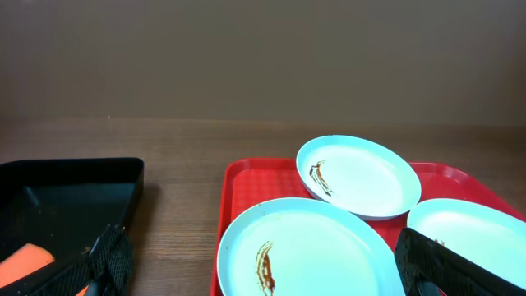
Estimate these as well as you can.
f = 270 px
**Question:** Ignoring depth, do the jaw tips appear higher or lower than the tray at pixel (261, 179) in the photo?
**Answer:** lower

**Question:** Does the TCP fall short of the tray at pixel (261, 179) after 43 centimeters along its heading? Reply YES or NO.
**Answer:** NO

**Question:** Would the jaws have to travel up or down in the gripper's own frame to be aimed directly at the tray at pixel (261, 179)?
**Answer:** down

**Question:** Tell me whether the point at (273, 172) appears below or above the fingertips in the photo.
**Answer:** above

